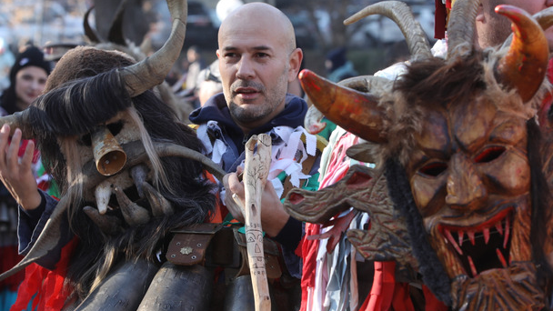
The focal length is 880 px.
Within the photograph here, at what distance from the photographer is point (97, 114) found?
3.21 m

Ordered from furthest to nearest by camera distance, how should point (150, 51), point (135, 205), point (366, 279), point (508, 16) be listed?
point (150, 51) → point (135, 205) → point (366, 279) → point (508, 16)

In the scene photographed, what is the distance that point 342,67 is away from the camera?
10.8m

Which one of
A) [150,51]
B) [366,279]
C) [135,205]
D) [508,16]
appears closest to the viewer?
[508,16]

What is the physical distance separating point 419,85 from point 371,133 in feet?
0.63

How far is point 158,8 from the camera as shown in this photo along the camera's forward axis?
28.3 m

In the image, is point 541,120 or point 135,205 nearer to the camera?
point 541,120

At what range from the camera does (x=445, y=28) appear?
307cm

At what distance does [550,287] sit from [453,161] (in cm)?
41

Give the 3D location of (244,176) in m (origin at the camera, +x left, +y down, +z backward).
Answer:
(0.10, 0.07, -2.69)

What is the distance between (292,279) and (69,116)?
1.00 m

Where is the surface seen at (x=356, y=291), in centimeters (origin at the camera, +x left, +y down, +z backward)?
(-22, 38, -246)

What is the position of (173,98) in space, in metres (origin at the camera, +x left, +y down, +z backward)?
(0.65, -0.36, -5.57)

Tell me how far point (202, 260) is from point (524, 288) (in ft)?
4.24

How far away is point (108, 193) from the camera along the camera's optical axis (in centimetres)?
319

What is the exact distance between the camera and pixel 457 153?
2139 mm

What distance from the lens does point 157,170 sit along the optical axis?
10.5 ft

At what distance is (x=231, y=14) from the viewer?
3724mm

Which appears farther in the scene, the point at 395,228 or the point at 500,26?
the point at 500,26

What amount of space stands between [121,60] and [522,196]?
1.92 m

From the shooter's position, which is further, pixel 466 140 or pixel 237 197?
pixel 237 197

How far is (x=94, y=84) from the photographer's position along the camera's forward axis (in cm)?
325

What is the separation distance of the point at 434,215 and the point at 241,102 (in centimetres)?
155
